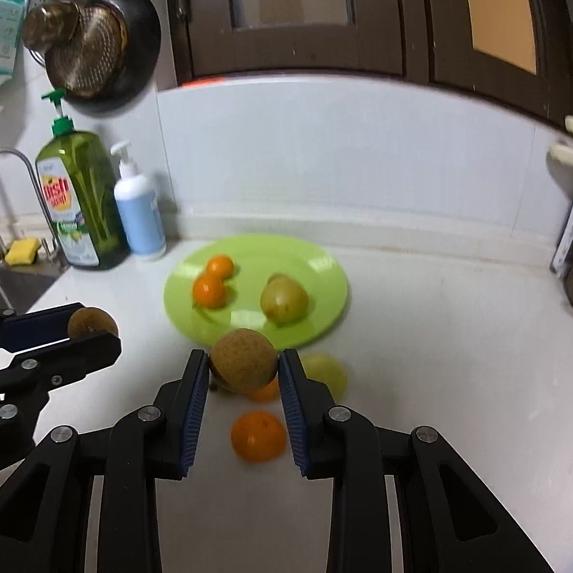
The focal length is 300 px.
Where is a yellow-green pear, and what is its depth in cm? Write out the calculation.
Pixel: (283, 301)
Opposite edges: (269, 279), (298, 322)
Apparent size = √((298 - 269)² + (322 - 279)²) = 52 px
Actual size ≈ 5.4 cm
Depth = focal length × actual size / apparent size = 300 × 5.4 / 52 = 31.2 cm
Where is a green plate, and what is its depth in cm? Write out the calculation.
Pixel: (307, 254)
Opposite edges: (164, 287), (349, 295)
Apparent size = √((349 - 164)² + (295 - 287)²) = 185 px
Actual size ≈ 22.4 cm
Depth = focal length × actual size / apparent size = 300 × 22.4 / 185 = 36.3 cm
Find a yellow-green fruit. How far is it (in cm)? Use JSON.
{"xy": [329, 373], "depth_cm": 22.2}
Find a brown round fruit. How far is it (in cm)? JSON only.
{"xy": [92, 322], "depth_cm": 13.4}
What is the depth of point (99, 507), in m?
0.168
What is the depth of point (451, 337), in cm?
27.7
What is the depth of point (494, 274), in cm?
35.1
